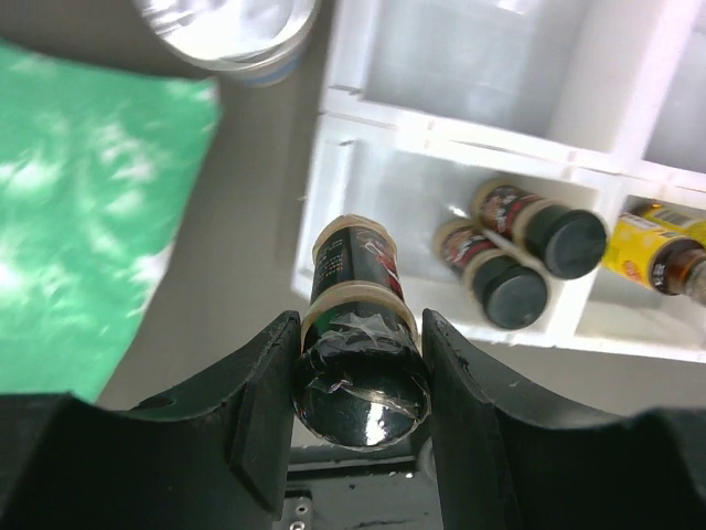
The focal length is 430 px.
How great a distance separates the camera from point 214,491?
6.5cm

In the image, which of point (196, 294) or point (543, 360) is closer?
point (196, 294)

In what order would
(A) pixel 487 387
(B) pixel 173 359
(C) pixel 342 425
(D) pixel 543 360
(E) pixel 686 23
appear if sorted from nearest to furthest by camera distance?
(A) pixel 487 387
(C) pixel 342 425
(E) pixel 686 23
(B) pixel 173 359
(D) pixel 543 360

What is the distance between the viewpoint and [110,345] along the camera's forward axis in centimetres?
29.6

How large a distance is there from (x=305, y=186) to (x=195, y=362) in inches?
6.58

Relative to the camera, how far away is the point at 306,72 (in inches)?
11.21

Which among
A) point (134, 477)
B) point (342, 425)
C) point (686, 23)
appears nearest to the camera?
point (134, 477)

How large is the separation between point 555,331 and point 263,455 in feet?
0.824

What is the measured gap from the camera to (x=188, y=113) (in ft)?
0.766

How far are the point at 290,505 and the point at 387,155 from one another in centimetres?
32.9

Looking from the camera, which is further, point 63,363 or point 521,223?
point 63,363

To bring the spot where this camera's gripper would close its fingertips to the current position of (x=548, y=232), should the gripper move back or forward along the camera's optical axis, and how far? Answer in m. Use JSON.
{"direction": "forward", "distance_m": 0.087}

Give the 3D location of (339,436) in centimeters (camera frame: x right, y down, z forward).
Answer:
(-0.6, 5.0, 12.5)

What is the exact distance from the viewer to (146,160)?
24.3 cm

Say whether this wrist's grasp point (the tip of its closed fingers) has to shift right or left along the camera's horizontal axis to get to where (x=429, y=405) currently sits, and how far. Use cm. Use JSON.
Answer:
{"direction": "right", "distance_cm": 2.0}

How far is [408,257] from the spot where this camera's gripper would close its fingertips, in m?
0.196

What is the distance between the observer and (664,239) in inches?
10.03

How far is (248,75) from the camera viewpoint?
19.4cm

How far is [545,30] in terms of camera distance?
0.296 meters

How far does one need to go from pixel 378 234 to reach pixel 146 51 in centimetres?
19.9

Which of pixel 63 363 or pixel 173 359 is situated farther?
pixel 173 359

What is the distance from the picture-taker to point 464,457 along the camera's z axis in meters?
0.085

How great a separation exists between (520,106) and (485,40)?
53 millimetres

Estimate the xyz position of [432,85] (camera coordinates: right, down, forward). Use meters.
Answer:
(0.052, -0.125, 0.298)

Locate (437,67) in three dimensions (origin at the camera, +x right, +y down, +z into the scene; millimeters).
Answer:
(54, -136, 294)

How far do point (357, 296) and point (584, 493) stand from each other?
0.098m

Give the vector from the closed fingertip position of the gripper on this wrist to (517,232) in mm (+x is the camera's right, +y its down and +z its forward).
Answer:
(97, -40, 115)
